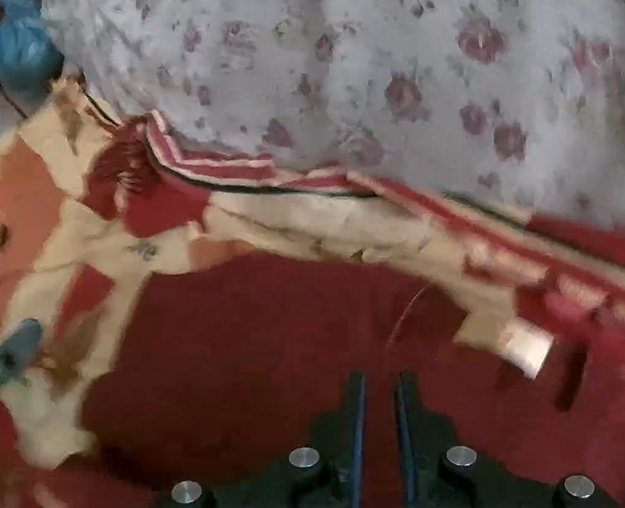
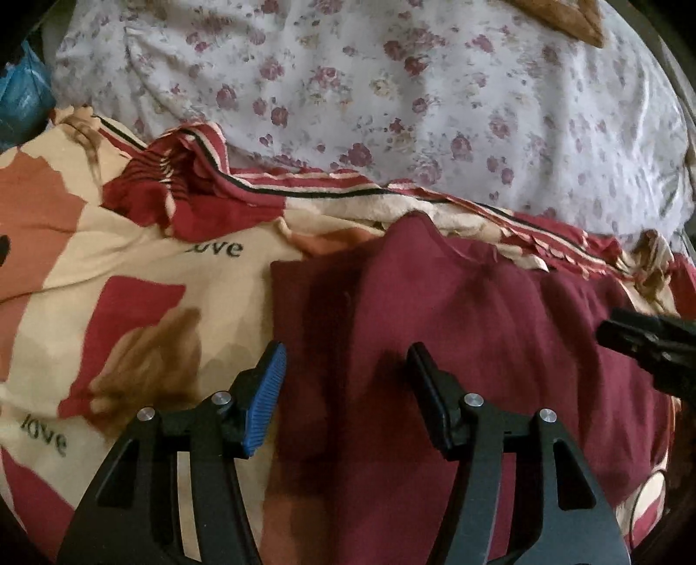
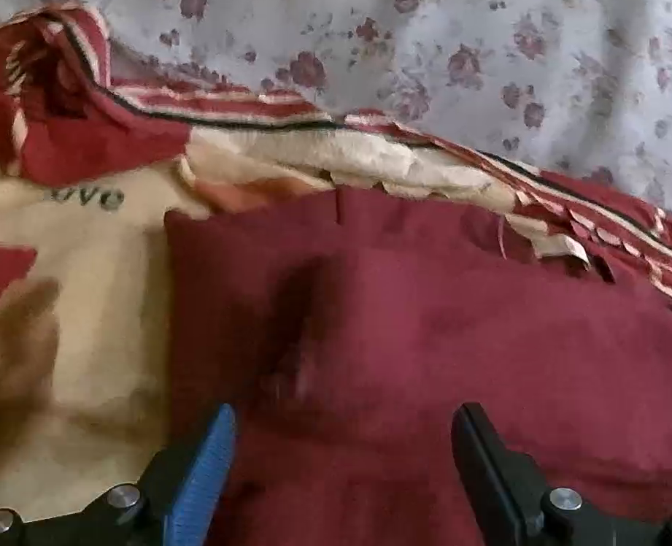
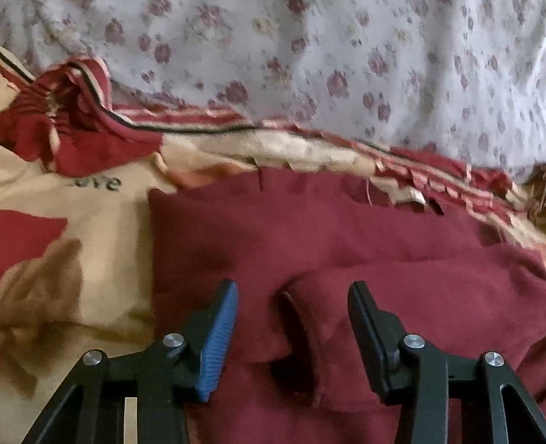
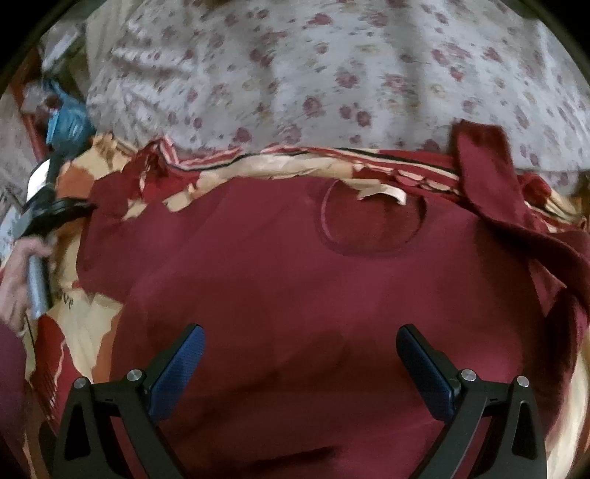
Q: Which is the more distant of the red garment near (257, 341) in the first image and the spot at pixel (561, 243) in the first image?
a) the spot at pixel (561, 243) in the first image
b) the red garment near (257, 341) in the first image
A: b) the red garment near (257, 341) in the first image
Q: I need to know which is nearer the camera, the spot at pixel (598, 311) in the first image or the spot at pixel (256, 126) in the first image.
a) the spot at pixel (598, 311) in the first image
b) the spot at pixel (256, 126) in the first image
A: a) the spot at pixel (598, 311) in the first image
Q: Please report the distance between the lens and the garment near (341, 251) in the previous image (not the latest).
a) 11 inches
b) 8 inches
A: b) 8 inches
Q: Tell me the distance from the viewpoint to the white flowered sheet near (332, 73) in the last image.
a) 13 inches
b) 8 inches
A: b) 8 inches
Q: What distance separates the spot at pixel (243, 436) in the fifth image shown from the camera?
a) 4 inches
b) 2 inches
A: a) 4 inches
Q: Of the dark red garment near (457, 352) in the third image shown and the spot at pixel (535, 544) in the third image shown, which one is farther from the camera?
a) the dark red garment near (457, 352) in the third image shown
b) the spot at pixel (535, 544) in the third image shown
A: a) the dark red garment near (457, 352) in the third image shown
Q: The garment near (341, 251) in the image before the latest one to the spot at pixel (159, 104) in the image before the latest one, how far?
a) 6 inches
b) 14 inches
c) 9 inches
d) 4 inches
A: c) 9 inches
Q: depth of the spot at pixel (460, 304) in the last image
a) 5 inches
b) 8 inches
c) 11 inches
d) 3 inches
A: a) 5 inches
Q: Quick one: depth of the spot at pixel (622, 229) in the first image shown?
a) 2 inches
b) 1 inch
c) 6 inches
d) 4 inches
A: c) 6 inches
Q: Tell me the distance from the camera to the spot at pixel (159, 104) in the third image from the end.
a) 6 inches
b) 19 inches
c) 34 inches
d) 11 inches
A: d) 11 inches
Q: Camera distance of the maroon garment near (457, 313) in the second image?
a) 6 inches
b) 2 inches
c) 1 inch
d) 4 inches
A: a) 6 inches
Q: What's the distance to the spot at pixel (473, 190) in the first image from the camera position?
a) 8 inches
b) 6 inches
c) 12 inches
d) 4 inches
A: a) 8 inches
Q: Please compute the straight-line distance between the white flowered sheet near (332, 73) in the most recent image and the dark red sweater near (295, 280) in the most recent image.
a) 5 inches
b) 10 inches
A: b) 10 inches
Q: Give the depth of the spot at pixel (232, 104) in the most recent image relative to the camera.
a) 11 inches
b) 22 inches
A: a) 11 inches
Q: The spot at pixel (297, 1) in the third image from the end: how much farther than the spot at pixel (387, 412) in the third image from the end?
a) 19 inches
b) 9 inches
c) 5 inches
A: c) 5 inches
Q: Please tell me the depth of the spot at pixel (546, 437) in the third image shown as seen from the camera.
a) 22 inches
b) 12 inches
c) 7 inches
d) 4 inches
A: c) 7 inches
